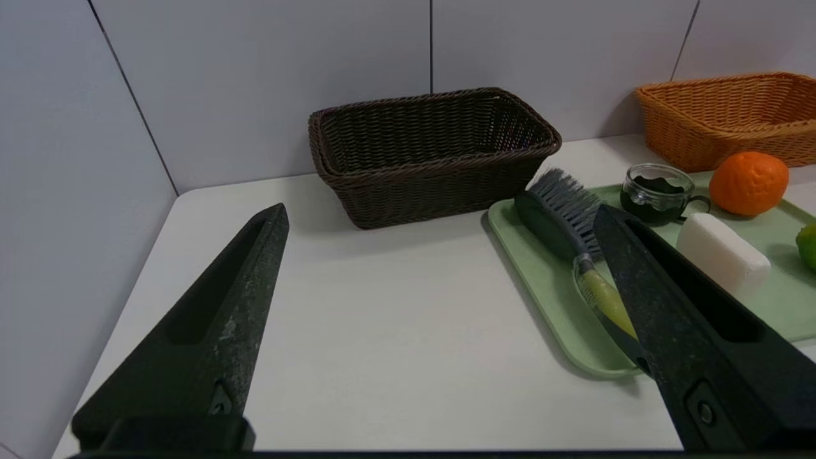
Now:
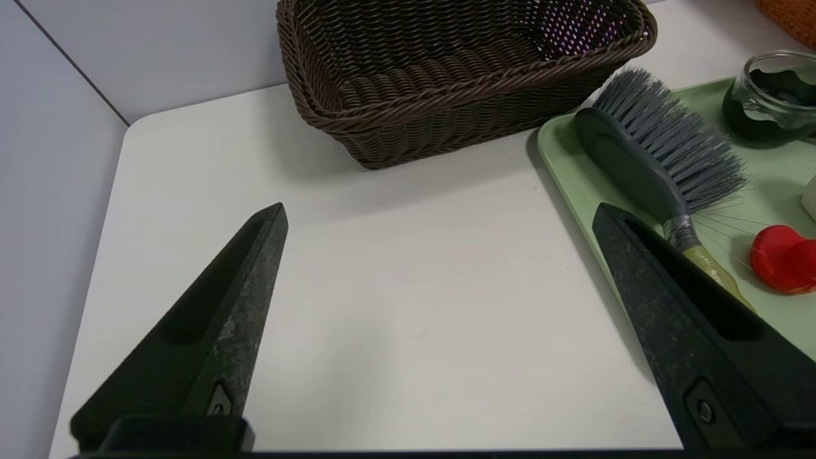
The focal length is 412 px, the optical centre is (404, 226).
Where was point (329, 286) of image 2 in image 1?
[322, 302]
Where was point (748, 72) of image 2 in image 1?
[631, 176]
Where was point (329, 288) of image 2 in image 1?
[323, 303]
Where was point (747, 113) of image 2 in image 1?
[633, 200]
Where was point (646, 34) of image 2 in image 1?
[553, 142]
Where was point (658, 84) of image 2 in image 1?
[568, 177]
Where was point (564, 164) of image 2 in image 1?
[508, 231]
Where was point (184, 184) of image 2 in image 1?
[217, 233]
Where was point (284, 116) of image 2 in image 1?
[301, 194]
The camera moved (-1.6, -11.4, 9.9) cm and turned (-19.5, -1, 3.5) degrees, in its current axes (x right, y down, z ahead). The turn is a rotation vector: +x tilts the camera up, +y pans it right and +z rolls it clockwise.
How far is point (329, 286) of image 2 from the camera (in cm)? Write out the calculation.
Same point in image 1: (322, 302)
Lens distortion: small
Corrected for the turn = (322, 302) rotated by (19.5, 1, -3.5) degrees = (330, 165)
Disparity in y = 165 − 286 = -121 px
Pixels from centre = 165 − 226 = -61 px
Depth = (focal length × move down − pixels from centre × move ahead) / disparity = (412 × (-11.4) − (-61) × 9.9) / (-121) = (-4696.8 − (-603.9)) / (-121) = -4092.9 / (-121) = 33.8 cm
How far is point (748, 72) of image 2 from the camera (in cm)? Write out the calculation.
Same point in image 1: (631, 176)
Lens distortion: small
Corrected for the turn = (631, 176) rotated by (19.5, 1, -3.5) degrees = (659, 3)
Disparity in x = 659 − 748 = -89 px
Pixels from centre = 659 − 404 = 255 px
Depth = (focal length × move right − pixels from centre × move ahead) / disparity = (412 × (-1.6) − 255 × 9.9) / (-89) = (-659.2 − 2524.5) / (-89) = -3183.7 / (-89) = 35.8 cm
